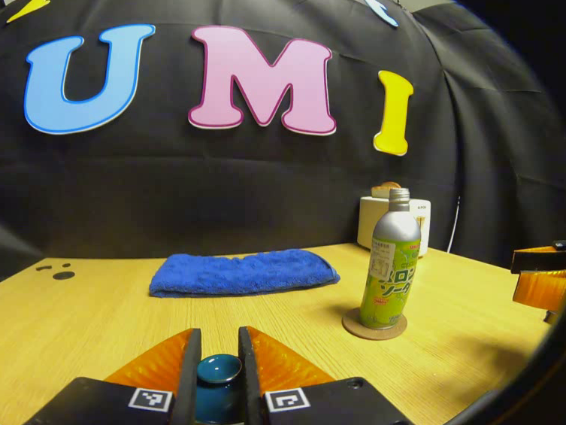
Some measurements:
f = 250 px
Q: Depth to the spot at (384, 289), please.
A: around 26.6 cm
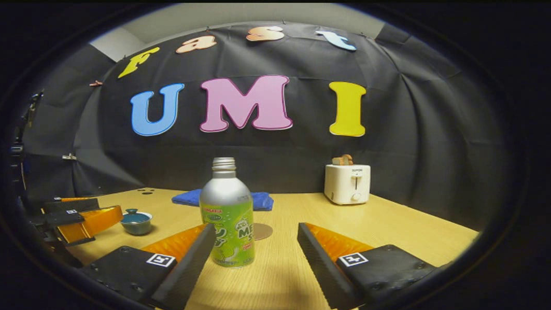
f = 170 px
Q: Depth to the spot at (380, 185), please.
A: around 68.8 cm
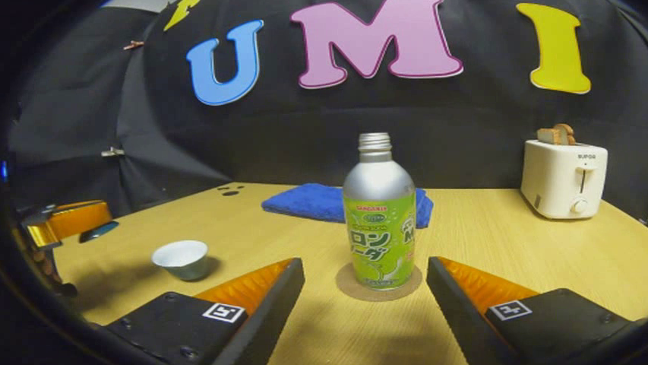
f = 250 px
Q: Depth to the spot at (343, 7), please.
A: around 40.6 cm
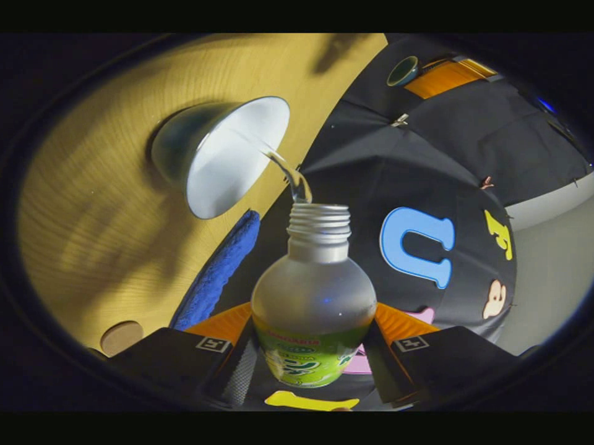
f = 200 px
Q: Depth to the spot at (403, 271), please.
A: around 50.0 cm
